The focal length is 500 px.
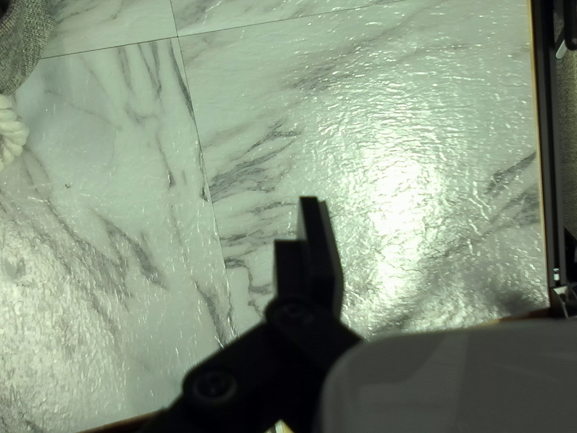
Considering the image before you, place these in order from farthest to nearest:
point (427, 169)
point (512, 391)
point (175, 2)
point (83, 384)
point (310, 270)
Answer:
1. point (427, 169)
2. point (83, 384)
3. point (175, 2)
4. point (310, 270)
5. point (512, 391)

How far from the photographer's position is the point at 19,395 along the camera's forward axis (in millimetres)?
403

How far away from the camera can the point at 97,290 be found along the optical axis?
0.407m

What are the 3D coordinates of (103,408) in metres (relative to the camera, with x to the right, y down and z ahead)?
(-0.161, 0.168, 0.424)

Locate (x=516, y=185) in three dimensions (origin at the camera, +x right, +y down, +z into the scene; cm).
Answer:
(21.5, -2.9, 48.9)

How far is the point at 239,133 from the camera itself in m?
0.416

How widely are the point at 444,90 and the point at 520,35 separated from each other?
0.284 feet

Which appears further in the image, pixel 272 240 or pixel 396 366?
pixel 272 240

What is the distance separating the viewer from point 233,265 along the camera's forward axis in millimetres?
433

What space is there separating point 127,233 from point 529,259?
0.384 m

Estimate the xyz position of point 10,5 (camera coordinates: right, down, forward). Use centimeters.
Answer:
(-14.8, -11.2, 25.6)

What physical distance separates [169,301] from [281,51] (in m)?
0.231

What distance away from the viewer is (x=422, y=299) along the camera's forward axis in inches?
19.08

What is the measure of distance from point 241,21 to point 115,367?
0.309 meters

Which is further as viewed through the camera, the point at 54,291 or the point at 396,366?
the point at 54,291

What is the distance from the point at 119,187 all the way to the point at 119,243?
46 mm

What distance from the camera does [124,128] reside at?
0.392 metres

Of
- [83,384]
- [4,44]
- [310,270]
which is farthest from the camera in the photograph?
[83,384]

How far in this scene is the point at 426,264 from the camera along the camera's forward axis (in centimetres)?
47.9

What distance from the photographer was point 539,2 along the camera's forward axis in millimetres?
464

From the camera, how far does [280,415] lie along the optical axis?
10.2 centimetres

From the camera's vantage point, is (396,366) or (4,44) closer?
(396,366)

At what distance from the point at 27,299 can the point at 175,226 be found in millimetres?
133
